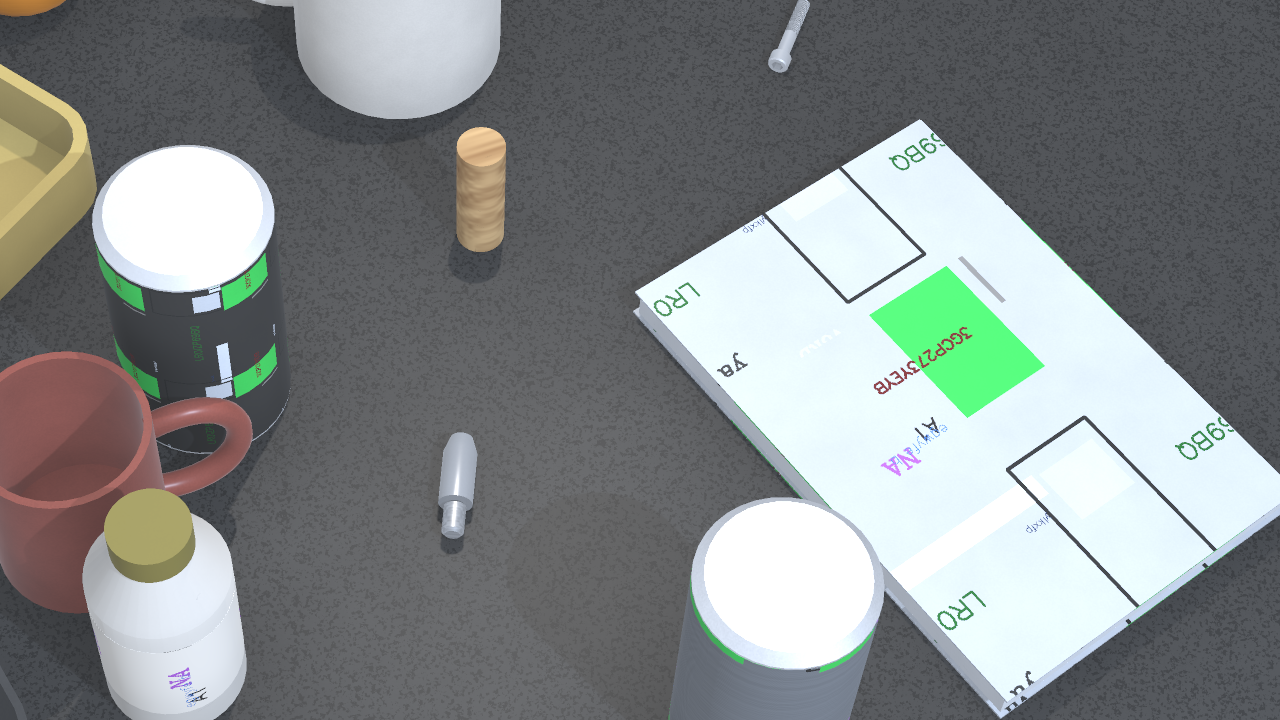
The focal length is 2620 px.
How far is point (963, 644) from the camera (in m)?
1.00
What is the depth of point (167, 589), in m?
0.91
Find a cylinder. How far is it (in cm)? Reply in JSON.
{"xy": [480, 189], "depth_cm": 106.5}
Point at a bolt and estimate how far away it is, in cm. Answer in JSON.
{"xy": [788, 39], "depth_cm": 116.6}
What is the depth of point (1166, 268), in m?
1.12
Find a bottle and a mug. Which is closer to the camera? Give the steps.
Bottle: pixel (165, 610), depth: about 90.8 cm
Mug: pixel (80, 451), depth: about 102.3 cm
Compare the depths: 90.8 < 102.3
Closer to the camera: bottle
